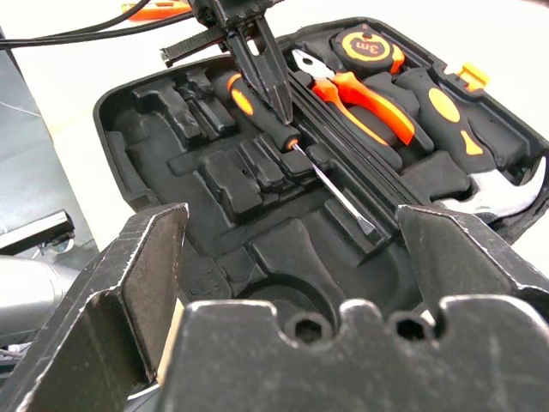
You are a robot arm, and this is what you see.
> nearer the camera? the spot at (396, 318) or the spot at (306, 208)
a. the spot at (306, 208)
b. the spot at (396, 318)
b
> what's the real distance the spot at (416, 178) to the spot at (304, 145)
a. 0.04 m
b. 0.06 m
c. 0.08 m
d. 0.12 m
c
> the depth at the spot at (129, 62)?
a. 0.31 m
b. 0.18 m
a
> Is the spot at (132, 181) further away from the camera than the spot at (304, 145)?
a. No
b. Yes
a
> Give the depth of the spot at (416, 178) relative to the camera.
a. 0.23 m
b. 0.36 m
a
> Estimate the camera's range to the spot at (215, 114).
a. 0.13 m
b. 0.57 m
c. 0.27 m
c
